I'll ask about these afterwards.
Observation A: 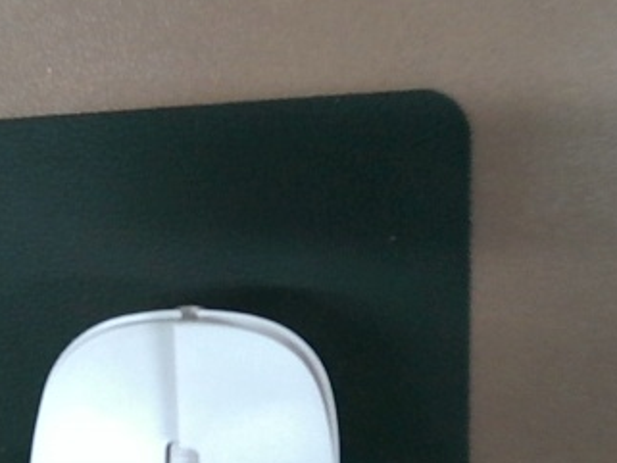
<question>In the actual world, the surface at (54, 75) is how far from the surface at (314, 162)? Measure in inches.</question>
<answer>around 2.4 inches</answer>
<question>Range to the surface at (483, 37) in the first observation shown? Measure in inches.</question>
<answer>around 6.8 inches</answer>
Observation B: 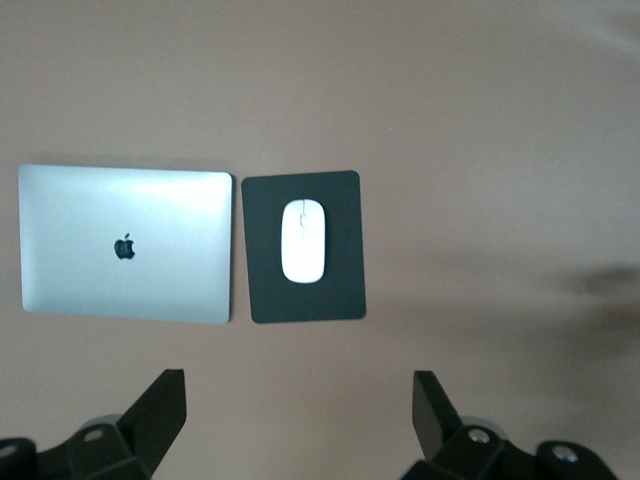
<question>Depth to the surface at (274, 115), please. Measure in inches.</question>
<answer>around 20.9 inches</answer>
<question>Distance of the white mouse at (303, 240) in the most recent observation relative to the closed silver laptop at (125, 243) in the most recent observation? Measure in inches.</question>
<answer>around 10.0 inches</answer>
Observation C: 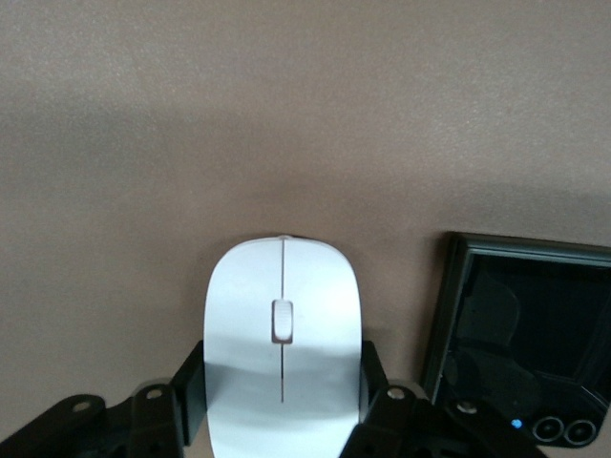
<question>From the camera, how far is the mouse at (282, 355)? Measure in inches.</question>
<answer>around 5.0 inches</answer>
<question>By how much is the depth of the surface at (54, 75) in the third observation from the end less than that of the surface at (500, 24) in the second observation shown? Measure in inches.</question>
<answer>13.6 inches</answer>
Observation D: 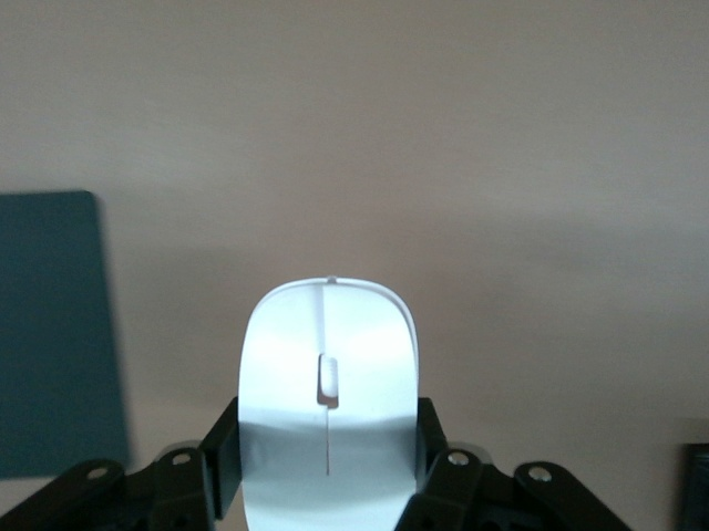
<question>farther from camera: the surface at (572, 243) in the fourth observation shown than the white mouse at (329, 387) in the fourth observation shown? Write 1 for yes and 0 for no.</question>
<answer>1</answer>
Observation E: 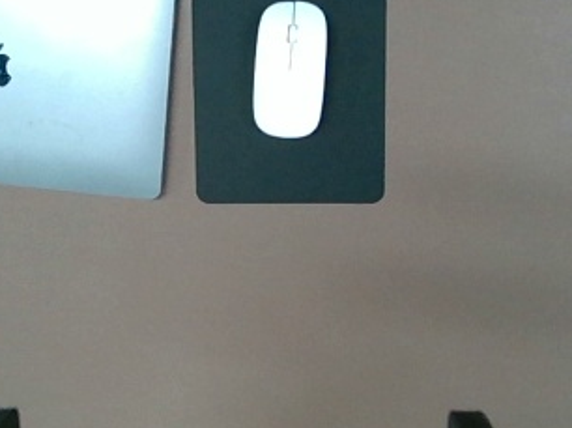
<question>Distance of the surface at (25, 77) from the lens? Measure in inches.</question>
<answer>around 24.2 inches</answer>
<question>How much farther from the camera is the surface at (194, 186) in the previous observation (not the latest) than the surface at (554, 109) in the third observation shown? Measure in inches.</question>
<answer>6.1 inches</answer>
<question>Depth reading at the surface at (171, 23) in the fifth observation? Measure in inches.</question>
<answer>around 23.7 inches</answer>
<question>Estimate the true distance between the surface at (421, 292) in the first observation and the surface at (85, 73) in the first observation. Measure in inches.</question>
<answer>around 3.6 inches</answer>
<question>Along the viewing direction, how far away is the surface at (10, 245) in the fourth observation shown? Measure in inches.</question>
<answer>around 11.3 inches</answer>
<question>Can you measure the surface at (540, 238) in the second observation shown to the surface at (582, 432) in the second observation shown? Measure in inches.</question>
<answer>around 11.5 inches</answer>
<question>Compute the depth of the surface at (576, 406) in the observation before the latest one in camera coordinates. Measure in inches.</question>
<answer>around 12.3 inches</answer>
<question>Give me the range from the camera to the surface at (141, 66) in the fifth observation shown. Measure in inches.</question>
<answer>around 24.0 inches</answer>
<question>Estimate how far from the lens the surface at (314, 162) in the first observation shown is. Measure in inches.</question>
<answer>around 6.8 inches</answer>
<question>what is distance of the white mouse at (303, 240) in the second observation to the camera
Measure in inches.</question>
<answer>around 20.7 inches</answer>
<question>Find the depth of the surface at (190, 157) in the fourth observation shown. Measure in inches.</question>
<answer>around 11.1 inches</answer>
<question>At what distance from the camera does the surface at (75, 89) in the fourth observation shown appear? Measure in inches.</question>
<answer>around 10.8 inches</answer>
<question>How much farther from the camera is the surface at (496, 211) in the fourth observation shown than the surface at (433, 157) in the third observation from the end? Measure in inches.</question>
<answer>6.1 inches</answer>
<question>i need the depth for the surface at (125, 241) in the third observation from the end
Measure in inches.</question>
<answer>around 5.6 inches</answer>
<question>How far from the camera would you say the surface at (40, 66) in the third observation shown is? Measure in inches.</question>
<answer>around 5.0 inches</answer>
